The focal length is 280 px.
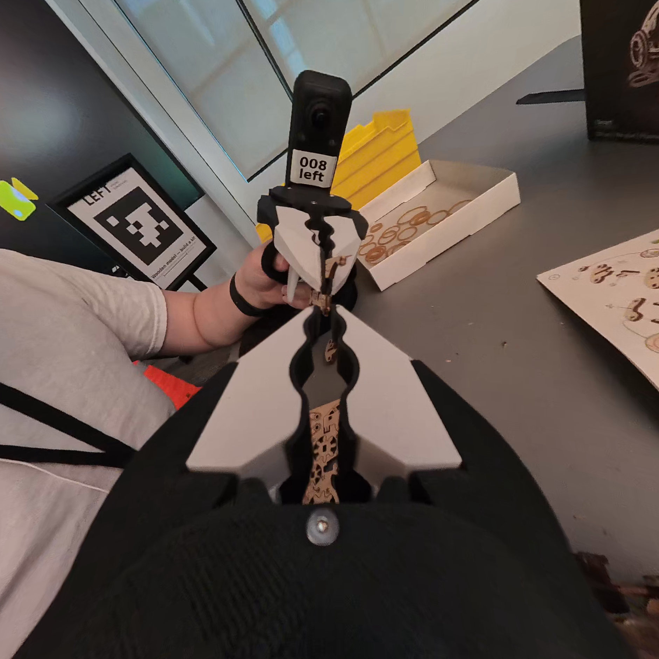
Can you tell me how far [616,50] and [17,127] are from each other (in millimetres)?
1710

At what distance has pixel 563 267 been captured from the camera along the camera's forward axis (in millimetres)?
215

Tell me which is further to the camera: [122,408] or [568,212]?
[122,408]

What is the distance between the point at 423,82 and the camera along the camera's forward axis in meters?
2.242

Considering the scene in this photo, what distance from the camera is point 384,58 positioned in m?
2.201

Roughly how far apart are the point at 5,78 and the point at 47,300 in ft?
4.460

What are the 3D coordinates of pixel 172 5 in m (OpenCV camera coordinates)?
(-1.080, -2.231, 1.943)

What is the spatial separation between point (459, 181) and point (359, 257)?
162mm

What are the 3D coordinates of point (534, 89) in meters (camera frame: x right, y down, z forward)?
(0.335, -0.393, 0.464)

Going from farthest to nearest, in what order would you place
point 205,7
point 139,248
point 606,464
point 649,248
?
point 205,7, point 139,248, point 649,248, point 606,464

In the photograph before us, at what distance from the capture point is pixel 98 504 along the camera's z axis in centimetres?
24.4

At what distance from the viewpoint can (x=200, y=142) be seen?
2330mm

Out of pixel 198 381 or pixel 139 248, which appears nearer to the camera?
pixel 139 248

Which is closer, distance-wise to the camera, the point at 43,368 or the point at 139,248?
the point at 43,368

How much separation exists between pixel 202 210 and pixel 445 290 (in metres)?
2.741

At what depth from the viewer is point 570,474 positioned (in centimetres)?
13.8

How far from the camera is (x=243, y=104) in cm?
228.6

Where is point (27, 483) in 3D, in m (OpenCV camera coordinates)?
(-0.234, 0.119, 0.216)

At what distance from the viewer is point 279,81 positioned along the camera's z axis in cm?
222.4

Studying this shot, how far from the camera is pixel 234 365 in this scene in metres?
0.094

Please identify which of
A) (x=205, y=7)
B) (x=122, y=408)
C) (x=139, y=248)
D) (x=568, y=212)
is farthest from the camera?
(x=205, y=7)

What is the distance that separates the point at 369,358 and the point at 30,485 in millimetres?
295

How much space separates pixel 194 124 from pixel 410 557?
299.1 centimetres
